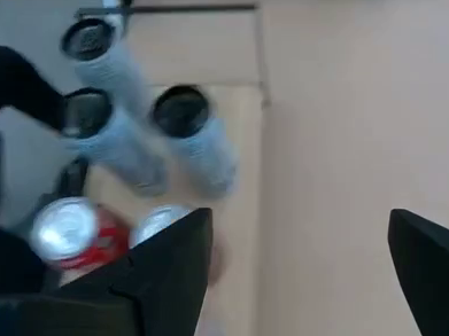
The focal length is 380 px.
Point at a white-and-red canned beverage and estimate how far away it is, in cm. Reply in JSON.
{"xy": [80, 233], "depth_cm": 28.2}
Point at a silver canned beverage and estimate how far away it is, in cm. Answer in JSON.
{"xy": [187, 123], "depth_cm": 30.7}
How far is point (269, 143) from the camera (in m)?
0.52
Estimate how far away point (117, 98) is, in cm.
35.4
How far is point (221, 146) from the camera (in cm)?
34.7
